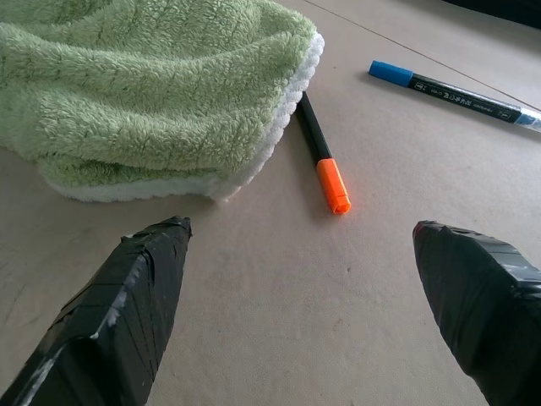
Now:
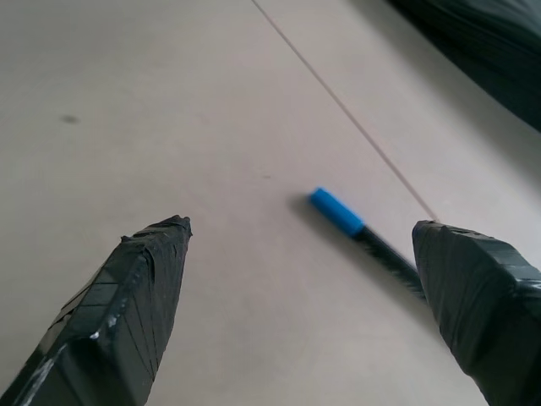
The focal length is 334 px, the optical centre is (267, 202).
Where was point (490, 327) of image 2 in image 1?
on the gripper
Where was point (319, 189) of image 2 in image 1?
[374, 61]
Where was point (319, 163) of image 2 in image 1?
[361, 55]
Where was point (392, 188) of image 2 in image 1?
[414, 60]
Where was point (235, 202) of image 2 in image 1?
[321, 81]
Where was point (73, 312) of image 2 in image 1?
on the gripper
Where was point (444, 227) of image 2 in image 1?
on the gripper
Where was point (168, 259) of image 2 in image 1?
on the gripper
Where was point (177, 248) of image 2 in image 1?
on the gripper
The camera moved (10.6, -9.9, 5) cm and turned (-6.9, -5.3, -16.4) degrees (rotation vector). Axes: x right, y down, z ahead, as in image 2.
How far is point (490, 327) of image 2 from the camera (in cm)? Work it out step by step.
Same point in image 1: it moves with the camera, so can't triangulate
Depth: about 6.5 cm
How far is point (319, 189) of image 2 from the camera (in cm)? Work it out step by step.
Same point in image 1: (374, 61)
Lens distortion: small
With the camera's turn undone = (374, 61) rotated by (6.9, 5.3, 16.4) degrees = (462, 49)
Shift in x = 462 - 319 = 143 px
Pixels from centre = 462 - 267 = 195 px
Depth = (focal length * move right - pixels from centre * move ahead) / shift = (334 * 10.6 - 195 * 5) / 143 = (3540.4 - 975) / 143 = 2565.4 / 143 = 17.9 cm
